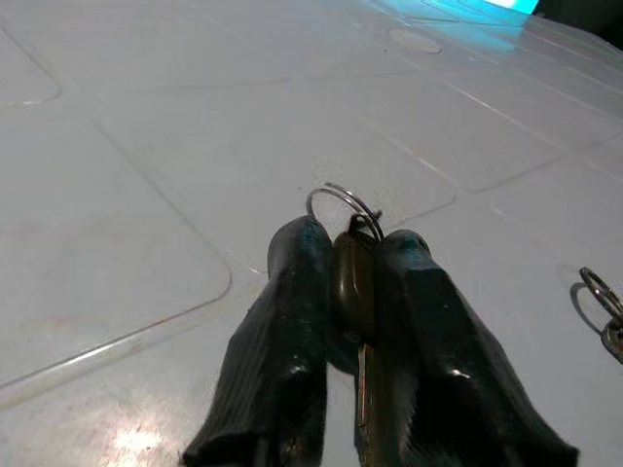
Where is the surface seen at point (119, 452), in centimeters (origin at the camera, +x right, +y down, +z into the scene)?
(-4.1, 4.8, 8.4)

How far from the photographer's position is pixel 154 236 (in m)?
0.13

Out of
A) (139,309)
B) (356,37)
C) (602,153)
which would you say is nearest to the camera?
(139,309)

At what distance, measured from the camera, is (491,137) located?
0.890 ft

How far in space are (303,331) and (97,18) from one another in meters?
0.30

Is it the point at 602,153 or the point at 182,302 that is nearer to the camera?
the point at 182,302

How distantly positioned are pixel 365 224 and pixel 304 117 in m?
0.10

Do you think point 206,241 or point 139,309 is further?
point 206,241

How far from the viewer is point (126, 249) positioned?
0.12 metres

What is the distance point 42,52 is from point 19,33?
0.03m

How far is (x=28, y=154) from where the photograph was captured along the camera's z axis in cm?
15.0

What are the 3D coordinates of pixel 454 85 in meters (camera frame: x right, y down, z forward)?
(0.122, -0.123, 0.337)

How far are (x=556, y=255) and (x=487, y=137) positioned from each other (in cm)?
11.7

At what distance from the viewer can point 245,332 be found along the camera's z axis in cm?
7.1

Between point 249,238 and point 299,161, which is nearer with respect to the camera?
point 249,238

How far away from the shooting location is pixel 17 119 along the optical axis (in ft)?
0.54

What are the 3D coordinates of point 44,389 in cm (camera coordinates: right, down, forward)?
(-6.1, 3.7, 9.0)

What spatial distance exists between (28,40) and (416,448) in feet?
0.91

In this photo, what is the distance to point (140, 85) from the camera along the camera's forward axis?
0.697 ft

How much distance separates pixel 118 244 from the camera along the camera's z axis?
0.13 metres

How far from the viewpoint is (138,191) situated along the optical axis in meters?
0.15

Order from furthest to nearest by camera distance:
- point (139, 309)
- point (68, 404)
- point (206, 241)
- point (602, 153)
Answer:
1. point (602, 153)
2. point (206, 241)
3. point (139, 309)
4. point (68, 404)

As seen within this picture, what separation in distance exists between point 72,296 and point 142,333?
0.02 m
